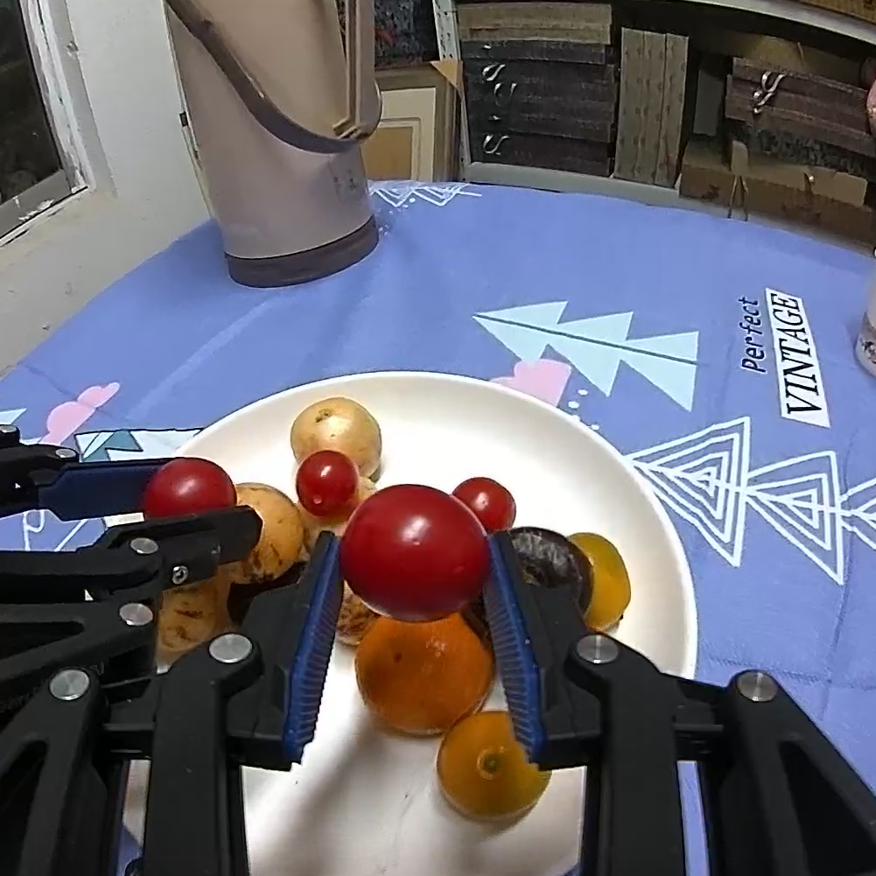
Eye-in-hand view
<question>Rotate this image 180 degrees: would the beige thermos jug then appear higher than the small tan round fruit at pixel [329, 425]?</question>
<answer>no</answer>
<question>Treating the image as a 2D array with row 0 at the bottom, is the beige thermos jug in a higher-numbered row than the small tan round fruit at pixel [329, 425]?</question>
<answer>yes</answer>
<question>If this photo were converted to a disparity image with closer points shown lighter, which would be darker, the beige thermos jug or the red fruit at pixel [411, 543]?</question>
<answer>the beige thermos jug</answer>
